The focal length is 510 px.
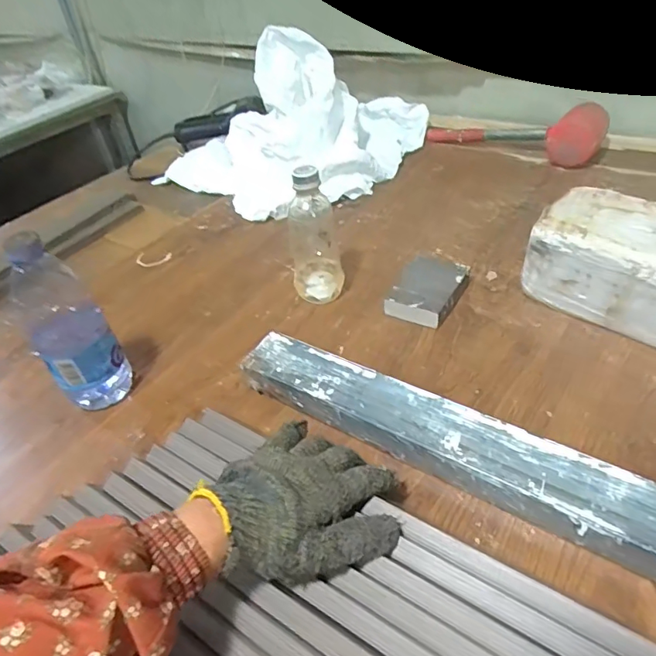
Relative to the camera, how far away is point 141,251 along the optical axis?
790 mm

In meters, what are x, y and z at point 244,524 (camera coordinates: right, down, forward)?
(-0.050, 0.118, 0.303)

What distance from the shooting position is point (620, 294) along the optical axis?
51.8 centimetres

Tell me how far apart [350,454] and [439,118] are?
3.004 ft

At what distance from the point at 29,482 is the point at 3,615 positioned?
11.95 inches

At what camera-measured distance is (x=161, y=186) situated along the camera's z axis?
0.988 m

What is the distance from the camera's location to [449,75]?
3.562 ft

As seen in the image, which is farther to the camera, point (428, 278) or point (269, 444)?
point (428, 278)

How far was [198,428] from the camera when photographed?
0.456 metres

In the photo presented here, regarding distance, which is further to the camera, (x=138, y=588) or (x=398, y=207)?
(x=398, y=207)

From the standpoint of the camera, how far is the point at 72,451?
20.14 inches

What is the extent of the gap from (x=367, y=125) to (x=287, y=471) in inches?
32.88

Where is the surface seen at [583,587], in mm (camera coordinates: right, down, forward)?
(183, 186, 361)

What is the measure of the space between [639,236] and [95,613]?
21.44 inches

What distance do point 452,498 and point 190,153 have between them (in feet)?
2.933

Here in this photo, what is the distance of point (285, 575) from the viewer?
0.310 m

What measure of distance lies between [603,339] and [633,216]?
0.132 meters

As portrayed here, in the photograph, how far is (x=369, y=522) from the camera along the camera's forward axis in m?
0.344

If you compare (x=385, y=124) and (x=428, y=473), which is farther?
(x=385, y=124)

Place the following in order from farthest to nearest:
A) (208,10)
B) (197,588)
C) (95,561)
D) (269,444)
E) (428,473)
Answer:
(208,10) → (428,473) → (269,444) → (197,588) → (95,561)

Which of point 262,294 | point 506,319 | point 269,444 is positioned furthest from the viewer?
point 262,294

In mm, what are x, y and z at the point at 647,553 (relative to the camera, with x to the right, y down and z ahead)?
(218, 154, 345)

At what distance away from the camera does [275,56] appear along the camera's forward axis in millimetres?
852
